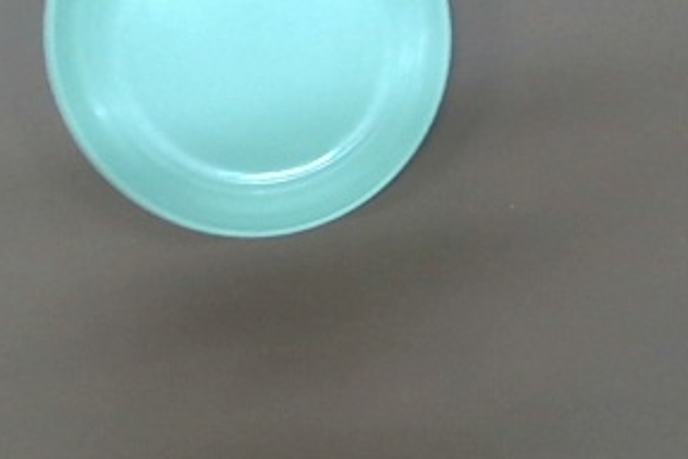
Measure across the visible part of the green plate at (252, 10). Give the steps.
Actual span: about 19.7 cm
Edge pixels: (46, 34), (450, 34)
Apparent span = 450 - 46 = 404 px
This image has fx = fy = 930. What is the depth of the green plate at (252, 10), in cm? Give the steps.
Depth = focal length * actual span / apparent span = 930 * 19.7 / 404 = 45.3 cm
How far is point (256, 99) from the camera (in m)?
0.48
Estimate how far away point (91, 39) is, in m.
0.46
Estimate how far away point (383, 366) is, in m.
0.52
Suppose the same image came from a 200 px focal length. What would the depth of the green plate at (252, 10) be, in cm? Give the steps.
Depth = focal length * actual span / apparent span = 200 * 19.7 / 404 = 9.8 cm
